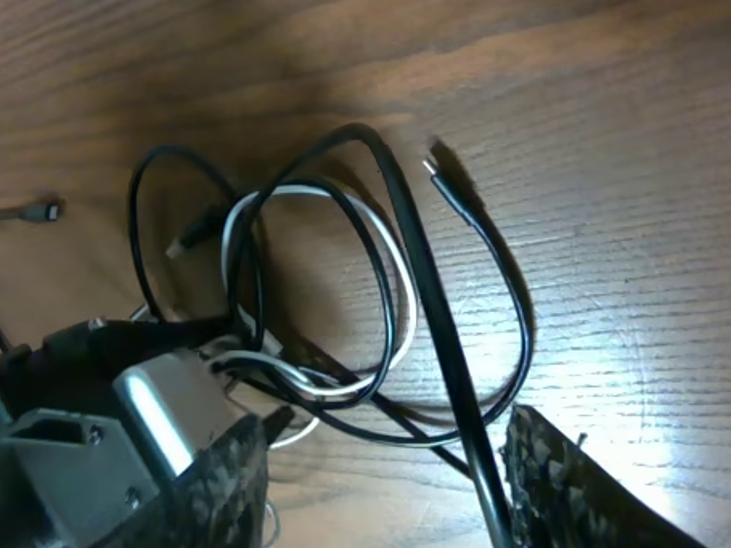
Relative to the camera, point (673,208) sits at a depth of 7.0 inches.
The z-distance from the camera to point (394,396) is 9.8 inches.
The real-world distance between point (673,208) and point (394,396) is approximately 5.6 inches.
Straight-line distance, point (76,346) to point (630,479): 8.7 inches.
